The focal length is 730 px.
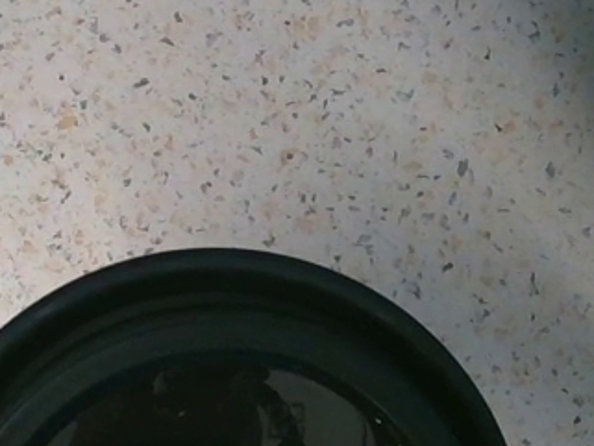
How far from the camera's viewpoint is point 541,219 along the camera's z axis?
0.736 feet

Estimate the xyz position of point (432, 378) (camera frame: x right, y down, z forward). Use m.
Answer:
(0.018, 0.021, 0.098)

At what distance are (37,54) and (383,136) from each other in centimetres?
10.3

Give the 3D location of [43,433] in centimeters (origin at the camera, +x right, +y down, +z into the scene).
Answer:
(-3.1, 2.5, 8.3)

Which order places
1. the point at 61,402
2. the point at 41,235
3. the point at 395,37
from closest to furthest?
the point at 61,402, the point at 41,235, the point at 395,37

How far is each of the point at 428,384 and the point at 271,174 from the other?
124 millimetres

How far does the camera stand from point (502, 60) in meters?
0.23

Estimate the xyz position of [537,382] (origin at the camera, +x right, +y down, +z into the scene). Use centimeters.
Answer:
(7.1, 4.7, 21.8)

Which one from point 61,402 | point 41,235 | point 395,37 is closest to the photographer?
point 61,402

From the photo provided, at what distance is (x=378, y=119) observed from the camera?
221 millimetres

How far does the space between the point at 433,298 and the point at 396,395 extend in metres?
0.13

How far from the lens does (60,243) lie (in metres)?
0.20

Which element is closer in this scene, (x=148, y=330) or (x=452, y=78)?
(x=148, y=330)

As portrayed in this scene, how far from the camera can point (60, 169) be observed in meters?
0.21

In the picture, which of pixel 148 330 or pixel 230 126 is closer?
pixel 148 330

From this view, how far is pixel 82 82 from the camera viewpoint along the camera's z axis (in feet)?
0.69

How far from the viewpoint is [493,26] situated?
9.03 inches

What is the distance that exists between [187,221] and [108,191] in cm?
2.4

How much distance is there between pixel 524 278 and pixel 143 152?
0.12m

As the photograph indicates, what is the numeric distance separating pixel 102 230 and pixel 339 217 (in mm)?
69

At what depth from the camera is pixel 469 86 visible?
226 mm

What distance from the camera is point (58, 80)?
209mm

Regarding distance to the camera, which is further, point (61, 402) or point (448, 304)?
point (448, 304)
